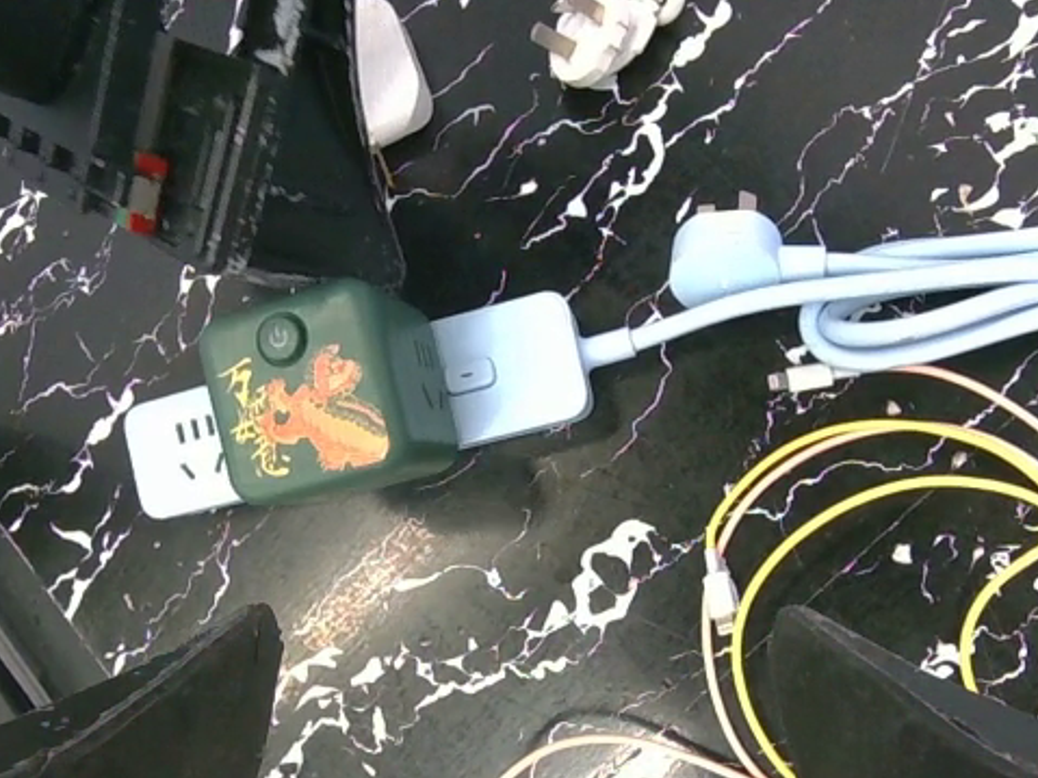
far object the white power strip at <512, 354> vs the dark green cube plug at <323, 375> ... the white power strip
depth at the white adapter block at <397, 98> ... 32 centimeters
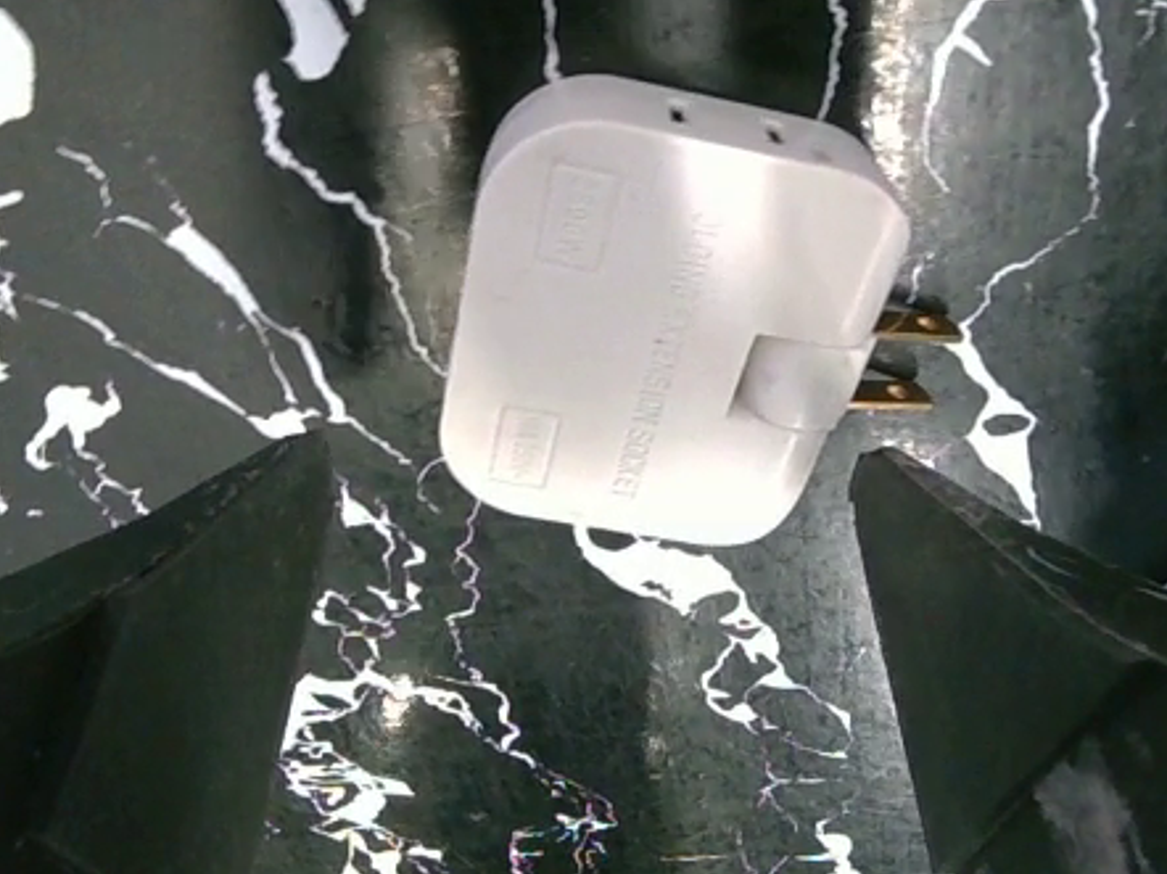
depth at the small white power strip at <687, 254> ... 13 centimeters
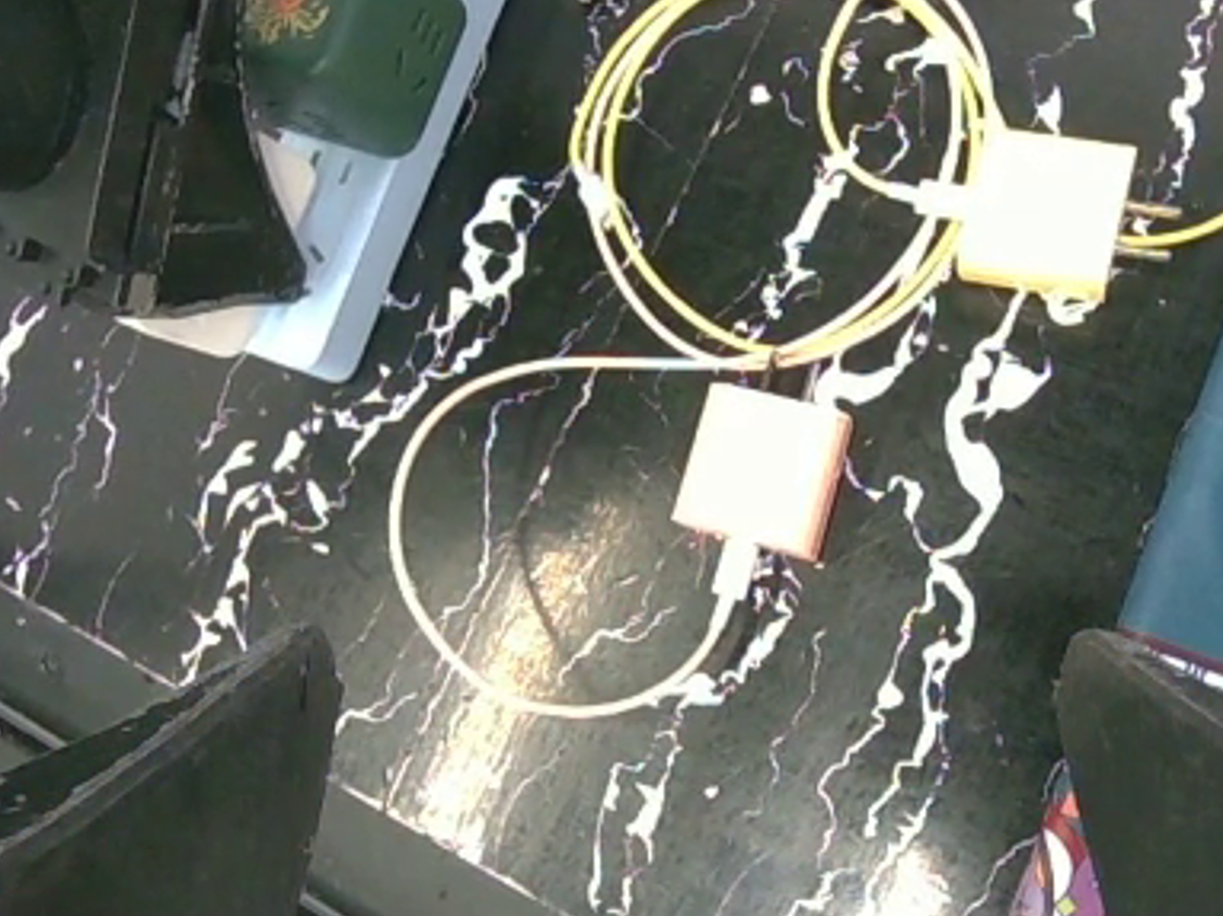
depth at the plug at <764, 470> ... 35 centimeters
